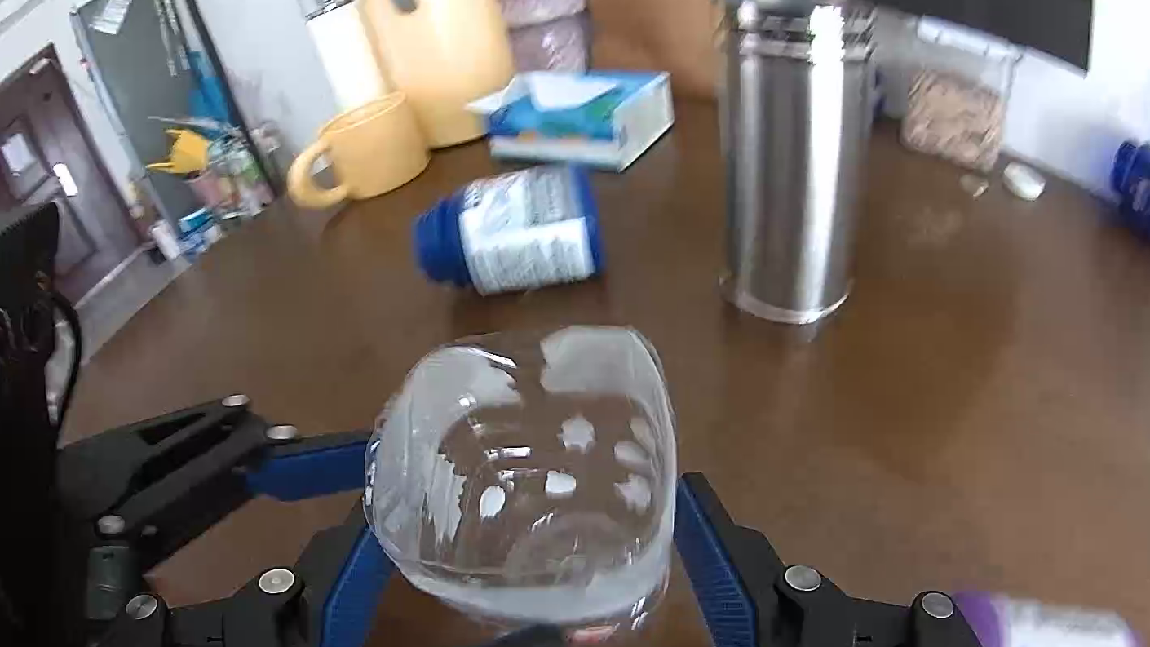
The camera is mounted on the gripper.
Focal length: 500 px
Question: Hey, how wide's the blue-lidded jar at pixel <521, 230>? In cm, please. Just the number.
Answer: 6.0

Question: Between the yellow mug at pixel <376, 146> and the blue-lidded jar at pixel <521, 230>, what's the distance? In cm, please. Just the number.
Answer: 25.5

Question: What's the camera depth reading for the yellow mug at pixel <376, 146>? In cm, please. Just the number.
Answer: 41.3

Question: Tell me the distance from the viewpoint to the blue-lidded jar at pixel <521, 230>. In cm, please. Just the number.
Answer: 24.0

